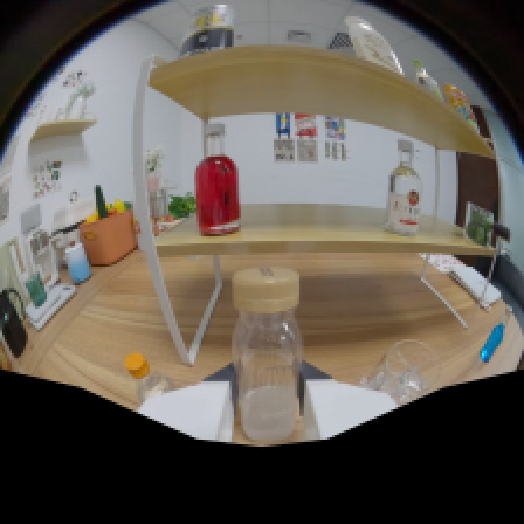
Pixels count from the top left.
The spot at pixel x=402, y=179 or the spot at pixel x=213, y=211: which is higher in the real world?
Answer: spot at pixel x=402, y=179
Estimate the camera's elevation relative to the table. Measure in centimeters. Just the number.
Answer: 20.9
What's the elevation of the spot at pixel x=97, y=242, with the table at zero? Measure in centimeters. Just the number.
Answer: 8.5
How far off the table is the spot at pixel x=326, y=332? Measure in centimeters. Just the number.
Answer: 0.0
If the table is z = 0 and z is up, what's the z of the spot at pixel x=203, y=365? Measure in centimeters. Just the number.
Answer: 0.0
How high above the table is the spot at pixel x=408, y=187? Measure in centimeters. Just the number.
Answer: 20.9
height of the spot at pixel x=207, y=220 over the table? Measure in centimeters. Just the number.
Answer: 17.4
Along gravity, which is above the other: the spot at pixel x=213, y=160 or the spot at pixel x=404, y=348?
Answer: spot at pixel x=213, y=160
